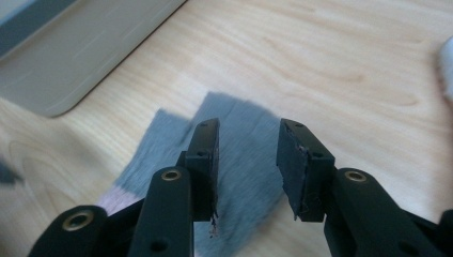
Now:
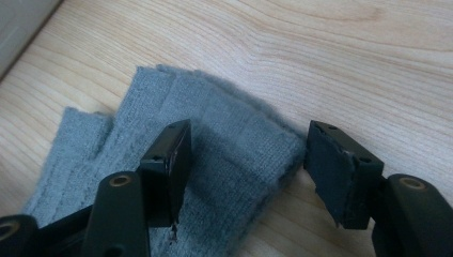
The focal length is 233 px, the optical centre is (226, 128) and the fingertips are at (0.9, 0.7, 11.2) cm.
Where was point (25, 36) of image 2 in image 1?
[117, 61]
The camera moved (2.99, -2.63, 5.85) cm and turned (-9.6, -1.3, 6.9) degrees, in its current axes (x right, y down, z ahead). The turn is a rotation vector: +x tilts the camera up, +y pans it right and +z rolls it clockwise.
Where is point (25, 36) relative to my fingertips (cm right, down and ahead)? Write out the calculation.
Match in image 1: (117, 61)
Lens distortion: small
Corrected for the turn = (117, 61) rotated by (9.6, 1.3, -6.9) degrees = (107, 32)
Shift in x = 107 - 25 = 82 px
Pixels from centre = 107 - 226 = -119 px
Depth = (focal length × move right - pixels from centre × move ahead) / shift = (233 × 2.99 - (-119) × 5.85) / 82 = (696.67 - (-696.15)) / 82 = 1392.82 / 82 = 17.0 cm
Right of the camera = (x - centre x) × depth / focal length = (25 - 226) × 17.0 / 233 = -14.7 cm
Down from the camera = (y - centre y) × depth / focal length = (36 - 128) × 17.0 / 233 = -6.7 cm
Offset = (right, down, depth) - fingertips = (-14.7, -6.7, 17.0) - (0.9, 0.7, 11.2) = (-15.6, -7.4, 5.8) cm
Would the fingertips close on that exact spot? no
